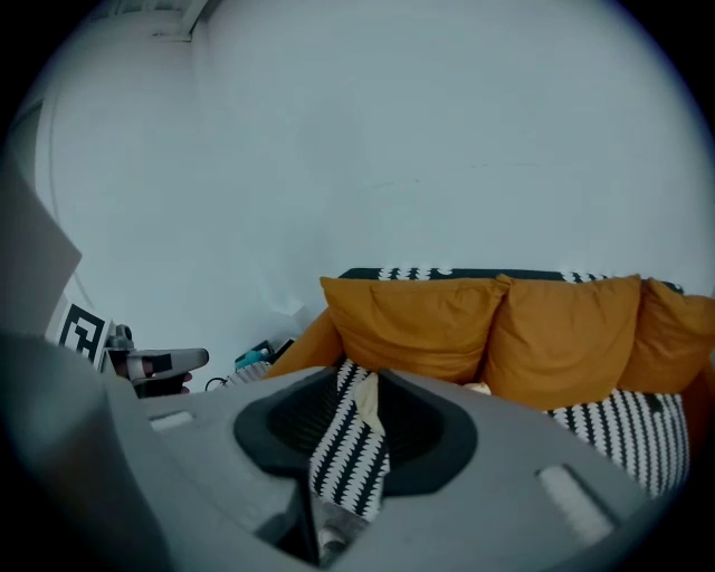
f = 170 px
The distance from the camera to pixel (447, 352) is 37.5 centimeters.
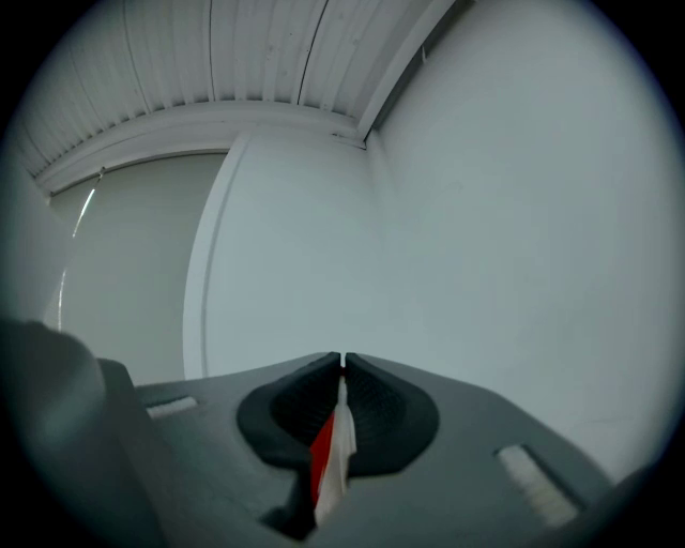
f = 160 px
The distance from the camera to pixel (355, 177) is 101.0 centimeters.
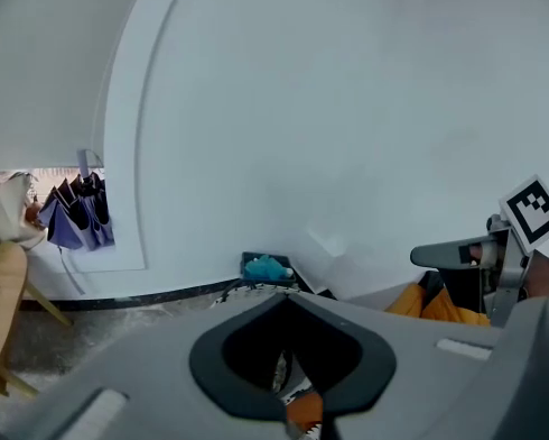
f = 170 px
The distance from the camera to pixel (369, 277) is 82.1 centimeters.
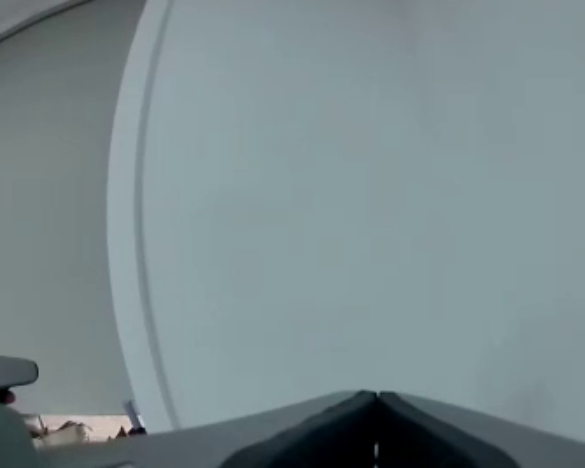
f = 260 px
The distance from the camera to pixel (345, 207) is 77.0 centimeters.
